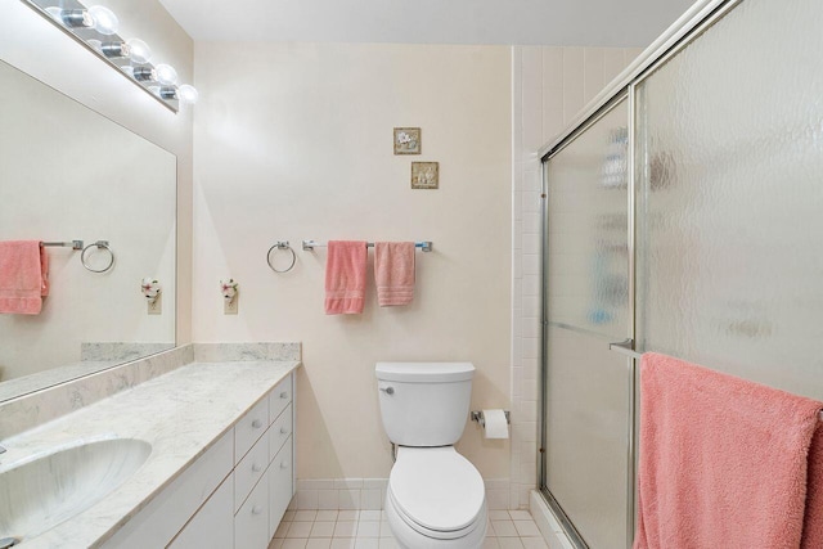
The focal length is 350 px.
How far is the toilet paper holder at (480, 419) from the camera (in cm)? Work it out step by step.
Endpoints: (470, 419), (510, 418)
Physical size ≈ 20.0 cm
Size in pixels = sqrt((510 - 470)^2 + (419 - 418)^2) = 40 px
Distance = focal length * physical size / size in pixels = 350 * 20.0 / 40 = 175.0 cm
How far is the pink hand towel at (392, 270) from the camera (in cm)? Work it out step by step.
Endpoints: (394, 241), (394, 306)
Physical size ≈ 30.8 cm
Size in pixels = 306 - 241 = 65 px
Distance = focal length * physical size / size in pixels = 350 * 30.8 / 65 = 165.8 cm
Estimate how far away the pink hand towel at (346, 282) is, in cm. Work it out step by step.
Endpoints: (347, 240), (344, 314)
Physical size ≈ 35.5 cm
Size in pixels = sqrt((347 - 344)^2 + (314 - 240)^2) = 74 px
Distance = focal length * physical size / size in pixels = 350 * 35.5 / 74 = 167.9 cm
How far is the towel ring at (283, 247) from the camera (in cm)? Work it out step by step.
Endpoints: (281, 240), (281, 273)
Physical size ≈ 16.4 cm
Size in pixels = 273 - 240 = 33 px
Distance = focal length * physical size / size in pixels = 350 * 16.4 / 33 = 173.9 cm
